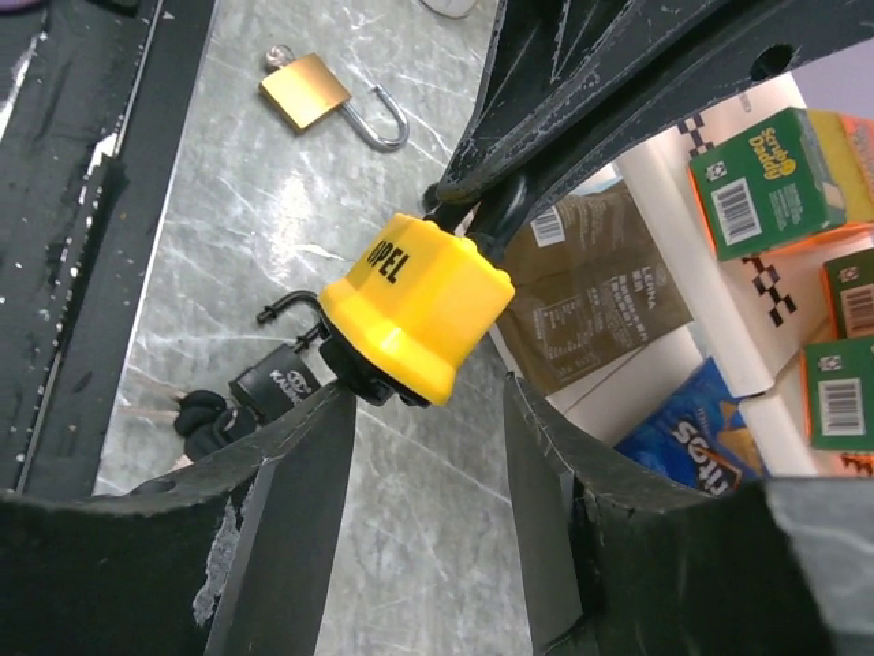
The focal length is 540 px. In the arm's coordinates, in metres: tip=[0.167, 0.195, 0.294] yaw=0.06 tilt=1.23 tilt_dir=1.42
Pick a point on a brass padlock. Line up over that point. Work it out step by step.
Brass padlock: at (302, 88)
Where the gripper would land: (240, 449)
Offset right in the picture ≈ 0.013 m
Offset up in the picture ≈ 0.304 m
Picture right, in the arm's axes = (cos(yaw), sin(yaw)) = (cos(0.06), sin(0.06)) = (0.998, 0.060)
Picture up, in the arm's axes = (-sin(yaw), cos(yaw)) = (-0.060, 0.998)
Move = offset right · picture right + offset up · picture up = 0.013 · (0.998, 0.060) + 0.304 · (-0.060, 0.998) = (-0.005, 0.304) m
New position = tip + move = (0.167, 0.195) + (-0.005, 0.304) = (0.162, 0.499) m
Length of the move = √((-0.005)² + 0.304²) = 0.304 m
Lined up before the move (within 0.02 m)? 0.304 ≥ 0.02, so no
